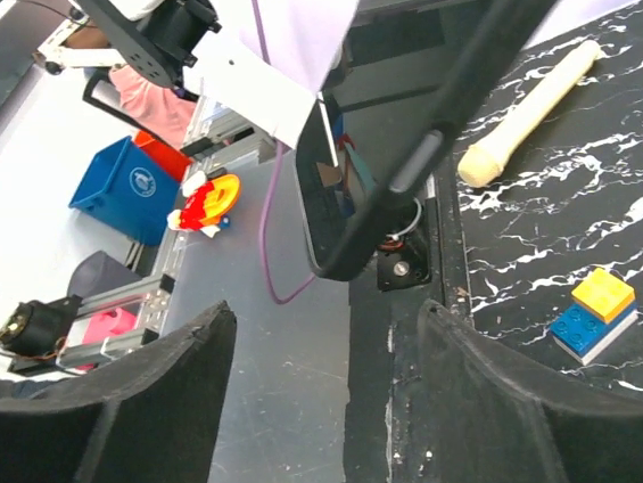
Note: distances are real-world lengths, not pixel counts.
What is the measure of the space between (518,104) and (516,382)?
59.9cm

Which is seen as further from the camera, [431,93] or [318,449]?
[318,449]

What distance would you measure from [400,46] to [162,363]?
0.320 ft

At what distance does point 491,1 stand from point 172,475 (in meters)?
0.114

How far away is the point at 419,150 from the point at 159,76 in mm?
436

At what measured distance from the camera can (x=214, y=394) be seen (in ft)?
0.400

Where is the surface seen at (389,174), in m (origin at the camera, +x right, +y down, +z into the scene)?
(0.016, -0.016, 0.107)

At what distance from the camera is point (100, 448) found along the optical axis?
0.063 meters

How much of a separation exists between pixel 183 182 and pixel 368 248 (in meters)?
0.972

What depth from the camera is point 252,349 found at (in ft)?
2.063

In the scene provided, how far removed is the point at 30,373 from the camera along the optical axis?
91.0 cm

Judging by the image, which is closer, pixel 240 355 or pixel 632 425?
pixel 632 425

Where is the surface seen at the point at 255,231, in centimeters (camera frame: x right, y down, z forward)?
(-11.3, -1.6, 77.2)

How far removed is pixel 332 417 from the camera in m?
0.501

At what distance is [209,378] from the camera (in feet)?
0.387

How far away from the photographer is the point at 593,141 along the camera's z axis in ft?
1.643

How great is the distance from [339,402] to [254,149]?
58.3 cm

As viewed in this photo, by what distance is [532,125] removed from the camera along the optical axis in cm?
53.4

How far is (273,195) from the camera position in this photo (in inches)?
31.47

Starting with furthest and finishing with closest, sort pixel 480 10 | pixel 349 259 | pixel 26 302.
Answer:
pixel 26 302
pixel 349 259
pixel 480 10

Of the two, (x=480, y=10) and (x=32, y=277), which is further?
(x=32, y=277)

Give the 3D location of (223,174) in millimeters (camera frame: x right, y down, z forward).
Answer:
(-198, -135, 913)

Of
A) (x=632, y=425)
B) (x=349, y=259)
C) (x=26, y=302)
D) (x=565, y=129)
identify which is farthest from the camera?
(x=26, y=302)
